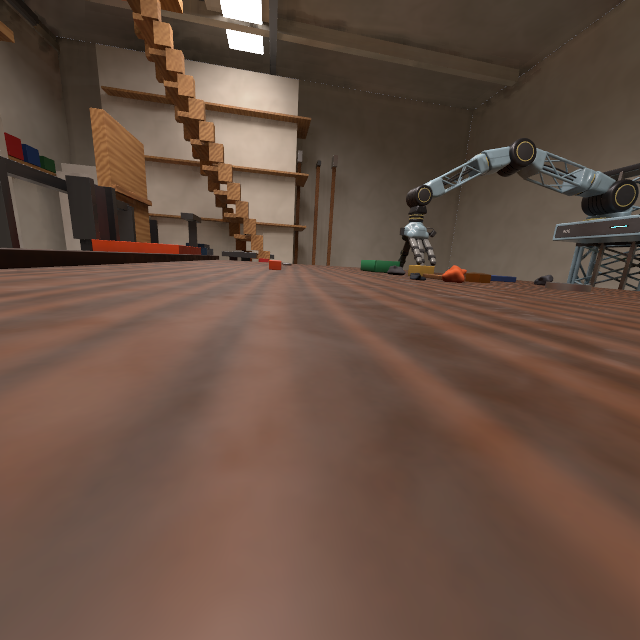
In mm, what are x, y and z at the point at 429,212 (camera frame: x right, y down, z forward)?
(2408, -2364, 5955)

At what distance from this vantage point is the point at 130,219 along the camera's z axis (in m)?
2.214

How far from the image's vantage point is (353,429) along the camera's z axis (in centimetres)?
6.6

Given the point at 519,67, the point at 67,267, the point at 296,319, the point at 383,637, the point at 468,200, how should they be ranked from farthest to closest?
the point at 468,200 > the point at 519,67 > the point at 67,267 > the point at 296,319 > the point at 383,637

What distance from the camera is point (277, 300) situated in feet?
0.846

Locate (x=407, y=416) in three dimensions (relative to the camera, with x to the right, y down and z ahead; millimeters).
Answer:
(24, 26, 73)

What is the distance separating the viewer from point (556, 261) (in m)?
3.928

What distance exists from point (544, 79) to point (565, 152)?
1355 mm

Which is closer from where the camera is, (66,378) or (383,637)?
(383,637)

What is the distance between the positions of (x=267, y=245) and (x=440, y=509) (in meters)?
4.906

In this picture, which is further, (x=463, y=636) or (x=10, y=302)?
(x=10, y=302)

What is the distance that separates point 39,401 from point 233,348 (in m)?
0.060

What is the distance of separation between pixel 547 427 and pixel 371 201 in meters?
6.242

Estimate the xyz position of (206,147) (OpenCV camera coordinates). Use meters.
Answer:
(-1.317, -2.001, 3.142)

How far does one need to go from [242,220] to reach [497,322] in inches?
151.87

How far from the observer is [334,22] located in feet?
12.299

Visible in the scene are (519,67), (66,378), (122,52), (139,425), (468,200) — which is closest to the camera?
(139,425)

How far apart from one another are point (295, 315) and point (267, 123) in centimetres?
518.6

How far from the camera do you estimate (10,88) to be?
3578mm

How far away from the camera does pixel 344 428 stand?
0.066 metres

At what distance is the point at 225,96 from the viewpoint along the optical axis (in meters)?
4.101

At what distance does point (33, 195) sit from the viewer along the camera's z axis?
3951 mm

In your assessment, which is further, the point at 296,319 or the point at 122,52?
the point at 122,52
